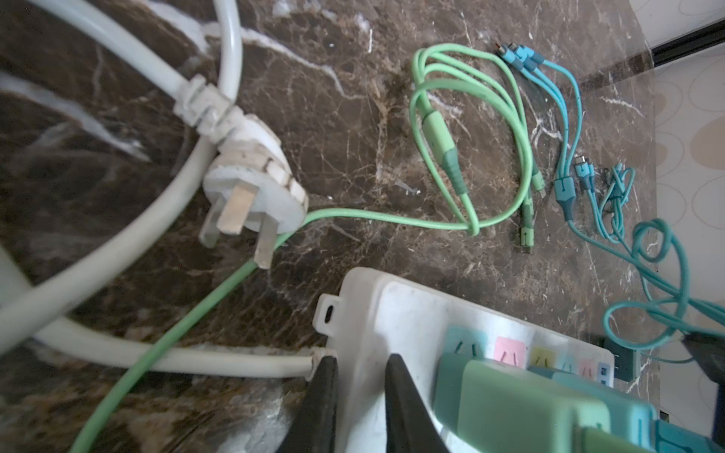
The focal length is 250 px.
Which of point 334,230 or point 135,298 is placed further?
point 334,230

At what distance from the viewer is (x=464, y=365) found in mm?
101

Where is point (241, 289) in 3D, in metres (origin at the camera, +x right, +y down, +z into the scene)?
(-0.045, 0.023, 0.098)

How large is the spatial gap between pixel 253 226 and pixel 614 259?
479 mm

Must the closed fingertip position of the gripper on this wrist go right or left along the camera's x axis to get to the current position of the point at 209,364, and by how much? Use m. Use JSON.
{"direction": "left", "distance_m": 0.052}

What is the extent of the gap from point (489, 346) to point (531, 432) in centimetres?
5.8

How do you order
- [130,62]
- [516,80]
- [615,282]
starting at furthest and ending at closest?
[615,282] → [516,80] → [130,62]

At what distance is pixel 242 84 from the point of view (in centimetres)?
10.0

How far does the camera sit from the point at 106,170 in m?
0.08

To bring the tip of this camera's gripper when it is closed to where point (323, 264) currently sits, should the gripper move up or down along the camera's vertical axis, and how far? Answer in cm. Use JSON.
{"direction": "up", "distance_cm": 3.4}

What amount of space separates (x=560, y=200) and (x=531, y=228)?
6.4 centimetres

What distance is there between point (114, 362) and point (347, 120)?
0.398 feet

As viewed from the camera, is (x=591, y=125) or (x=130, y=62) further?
(x=591, y=125)

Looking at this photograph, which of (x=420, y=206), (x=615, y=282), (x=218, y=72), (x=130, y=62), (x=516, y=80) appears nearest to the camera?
(x=130, y=62)

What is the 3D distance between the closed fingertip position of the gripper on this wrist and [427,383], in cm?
3.4

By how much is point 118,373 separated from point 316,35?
0.14m

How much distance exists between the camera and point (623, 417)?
4.61 inches

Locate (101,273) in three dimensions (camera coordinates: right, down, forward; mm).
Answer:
(-74, 13, 72)

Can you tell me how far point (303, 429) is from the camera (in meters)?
0.06

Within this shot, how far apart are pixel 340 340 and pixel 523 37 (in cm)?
28.4

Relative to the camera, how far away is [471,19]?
0.18 m

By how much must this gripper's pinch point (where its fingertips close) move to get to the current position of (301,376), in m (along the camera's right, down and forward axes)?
(-0.024, 0.008, 0.010)

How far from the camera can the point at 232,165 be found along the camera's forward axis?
0.231 feet

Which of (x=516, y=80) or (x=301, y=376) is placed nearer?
(x=301, y=376)

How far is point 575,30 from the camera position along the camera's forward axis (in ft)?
0.97

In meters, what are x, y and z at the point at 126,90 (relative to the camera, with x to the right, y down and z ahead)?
(-0.074, -0.041, 0.081)

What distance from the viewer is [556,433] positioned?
7.3 cm
